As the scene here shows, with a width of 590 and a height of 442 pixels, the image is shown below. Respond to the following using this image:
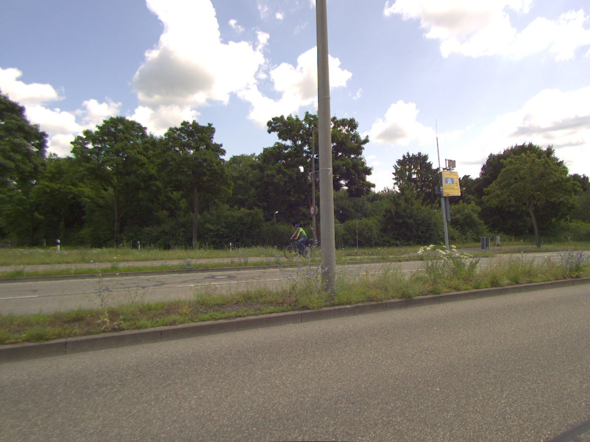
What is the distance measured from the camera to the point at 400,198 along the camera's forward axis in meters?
34.1

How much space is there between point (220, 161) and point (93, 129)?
47.1ft

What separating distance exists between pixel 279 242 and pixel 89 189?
2698 centimetres

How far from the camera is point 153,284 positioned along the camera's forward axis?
31.4ft

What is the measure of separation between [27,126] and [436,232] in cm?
3773

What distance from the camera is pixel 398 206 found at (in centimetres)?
3458

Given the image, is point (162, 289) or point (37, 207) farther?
point (37, 207)

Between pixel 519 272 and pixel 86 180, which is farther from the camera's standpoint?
pixel 86 180

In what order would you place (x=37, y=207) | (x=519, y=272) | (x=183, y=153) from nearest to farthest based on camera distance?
1. (x=519, y=272)
2. (x=183, y=153)
3. (x=37, y=207)

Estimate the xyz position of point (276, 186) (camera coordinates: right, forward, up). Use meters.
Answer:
(-1.57, 30.85, 2.82)

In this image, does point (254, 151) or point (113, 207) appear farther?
point (254, 151)

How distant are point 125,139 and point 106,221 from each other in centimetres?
1051

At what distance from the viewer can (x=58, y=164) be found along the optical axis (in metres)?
46.2

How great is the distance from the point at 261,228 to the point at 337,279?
27.6 meters

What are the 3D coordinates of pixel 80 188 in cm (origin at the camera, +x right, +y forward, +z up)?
(-2638, 4645, 384)

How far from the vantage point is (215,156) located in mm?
33951

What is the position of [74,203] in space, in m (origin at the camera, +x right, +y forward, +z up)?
(-30.05, 51.43, 2.27)

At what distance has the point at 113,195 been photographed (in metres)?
40.7

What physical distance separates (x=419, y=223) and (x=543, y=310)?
30.9 meters

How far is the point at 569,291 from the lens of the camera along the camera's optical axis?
8.09 metres

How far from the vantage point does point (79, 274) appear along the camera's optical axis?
12.2 meters

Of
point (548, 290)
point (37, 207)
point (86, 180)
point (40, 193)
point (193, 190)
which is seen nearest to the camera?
point (548, 290)

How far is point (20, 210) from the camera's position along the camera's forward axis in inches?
2104
